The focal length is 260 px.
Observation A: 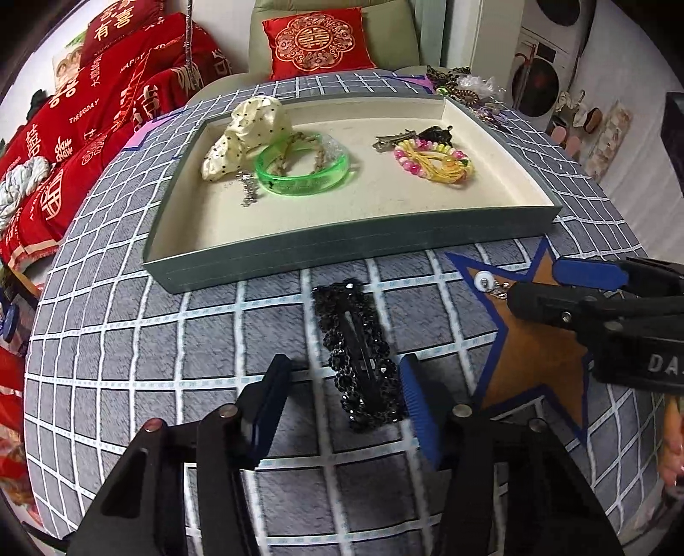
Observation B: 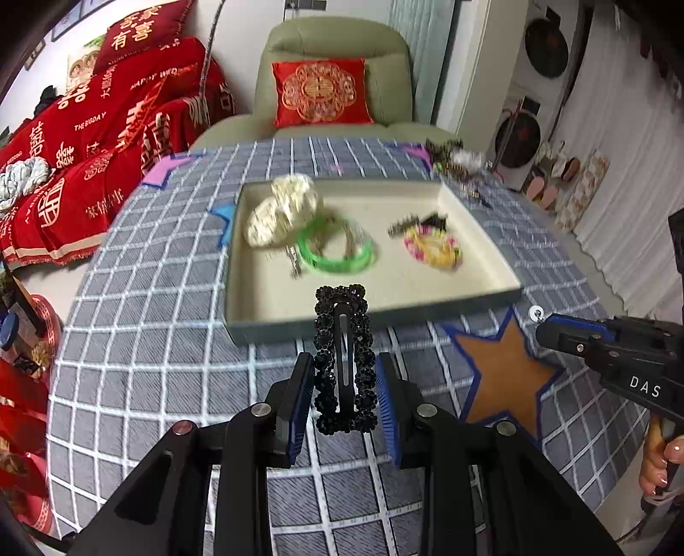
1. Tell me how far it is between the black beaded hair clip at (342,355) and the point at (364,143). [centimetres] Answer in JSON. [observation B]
{"value_cm": 53.1}
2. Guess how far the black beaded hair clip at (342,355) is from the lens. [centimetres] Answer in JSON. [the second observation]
{"value_cm": 12.5}
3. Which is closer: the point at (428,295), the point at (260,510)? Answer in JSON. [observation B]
{"value": "point at (260,510)"}
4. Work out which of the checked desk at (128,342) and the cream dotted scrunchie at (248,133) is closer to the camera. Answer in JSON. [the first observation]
{"value": "checked desk"}
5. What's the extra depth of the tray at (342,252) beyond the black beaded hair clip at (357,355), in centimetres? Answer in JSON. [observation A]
{"value_cm": 2.1}
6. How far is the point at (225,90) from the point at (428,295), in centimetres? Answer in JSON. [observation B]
{"value_cm": 162.8}
